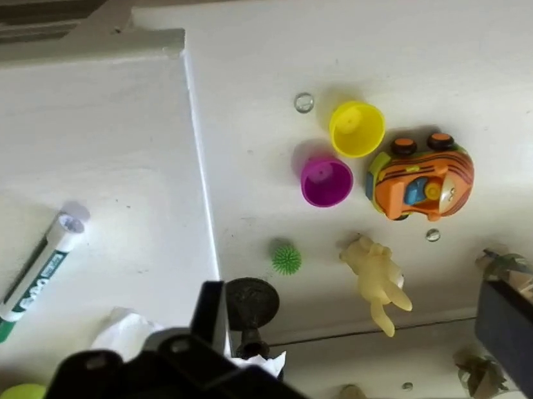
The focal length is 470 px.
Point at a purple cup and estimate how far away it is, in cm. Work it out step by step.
Position in the image: (327, 182)
Opposite edges: (300, 181), (352, 181)
Apparent size = 352 - 300 = 52 px
True size: about 6.0 cm
Depth = focal length * true size / apparent size = 470 * 6.0 / 52 = 54.2 cm
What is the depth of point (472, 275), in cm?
68.4
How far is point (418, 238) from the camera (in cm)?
63.2
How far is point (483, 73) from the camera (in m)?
0.516
